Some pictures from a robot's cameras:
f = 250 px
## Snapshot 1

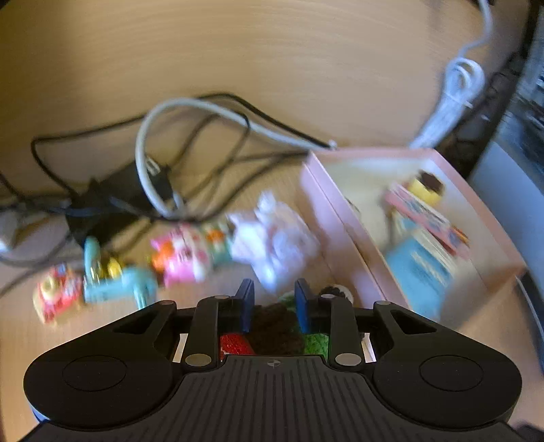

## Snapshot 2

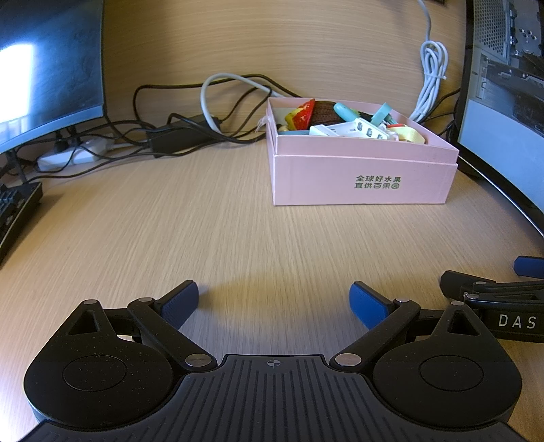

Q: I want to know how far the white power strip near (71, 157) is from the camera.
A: 355 mm
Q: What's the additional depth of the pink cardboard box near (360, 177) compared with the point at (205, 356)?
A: 170 mm
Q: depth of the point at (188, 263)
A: 190 mm
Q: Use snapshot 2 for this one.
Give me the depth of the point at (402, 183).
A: 240 mm
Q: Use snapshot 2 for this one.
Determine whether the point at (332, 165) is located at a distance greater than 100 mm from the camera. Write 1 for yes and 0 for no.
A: 1
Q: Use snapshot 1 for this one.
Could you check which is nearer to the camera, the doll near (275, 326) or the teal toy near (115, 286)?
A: the doll
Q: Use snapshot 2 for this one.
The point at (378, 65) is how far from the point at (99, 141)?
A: 535 mm
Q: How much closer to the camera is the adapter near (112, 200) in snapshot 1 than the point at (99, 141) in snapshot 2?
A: 188 mm
